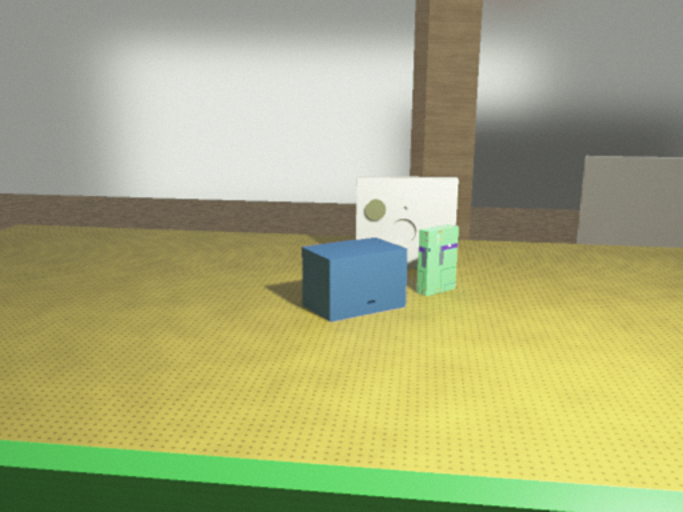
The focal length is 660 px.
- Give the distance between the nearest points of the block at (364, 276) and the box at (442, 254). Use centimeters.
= 5
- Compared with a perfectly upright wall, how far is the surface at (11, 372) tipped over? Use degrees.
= 90
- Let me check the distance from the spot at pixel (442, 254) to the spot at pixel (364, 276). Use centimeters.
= 15
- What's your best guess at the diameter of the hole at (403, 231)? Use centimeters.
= 4
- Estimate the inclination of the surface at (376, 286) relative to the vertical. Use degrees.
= 0
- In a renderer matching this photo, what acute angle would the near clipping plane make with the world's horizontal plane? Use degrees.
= 75
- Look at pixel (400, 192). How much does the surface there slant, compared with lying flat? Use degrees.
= 90
